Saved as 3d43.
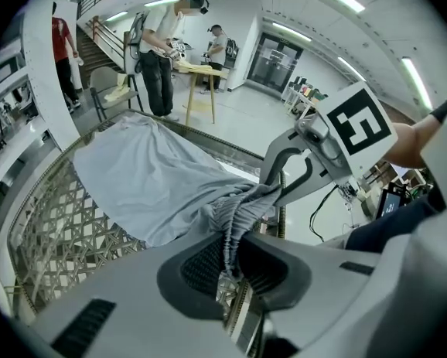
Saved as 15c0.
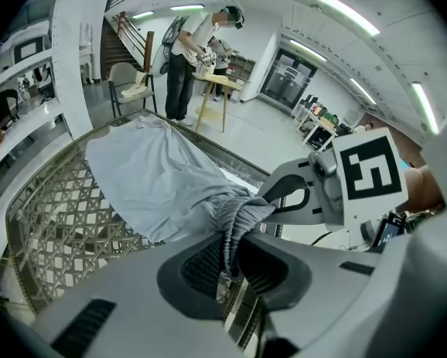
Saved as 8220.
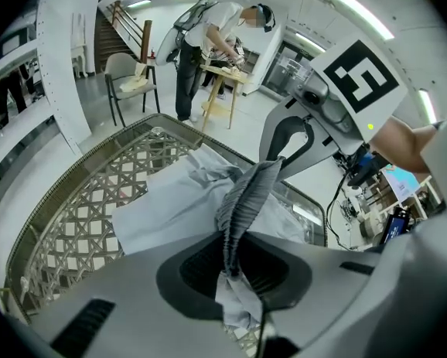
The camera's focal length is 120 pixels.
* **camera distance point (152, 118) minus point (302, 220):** 5 cm
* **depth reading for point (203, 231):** 16 cm
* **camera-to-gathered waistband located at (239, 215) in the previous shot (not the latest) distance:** 11 cm
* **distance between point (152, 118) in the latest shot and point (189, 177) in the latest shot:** 24 cm
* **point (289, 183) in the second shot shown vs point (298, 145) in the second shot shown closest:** point (289, 183) in the second shot shown
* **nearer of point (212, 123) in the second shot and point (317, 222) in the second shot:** point (317, 222) in the second shot
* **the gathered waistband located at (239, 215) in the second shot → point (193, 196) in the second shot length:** 12 cm
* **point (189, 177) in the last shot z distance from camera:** 20 cm
